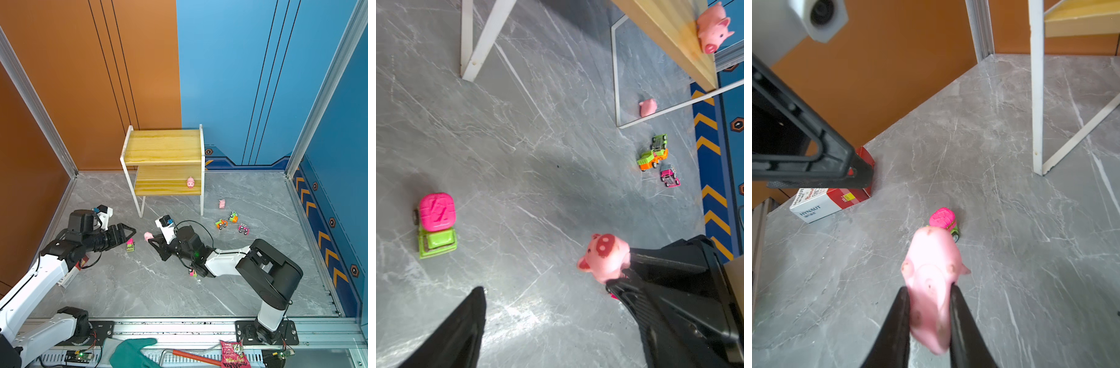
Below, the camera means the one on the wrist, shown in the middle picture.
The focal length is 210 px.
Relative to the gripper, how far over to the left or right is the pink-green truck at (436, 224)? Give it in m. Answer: Left: 0.101 m
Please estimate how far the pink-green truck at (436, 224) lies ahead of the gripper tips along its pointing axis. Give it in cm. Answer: 7.4 cm
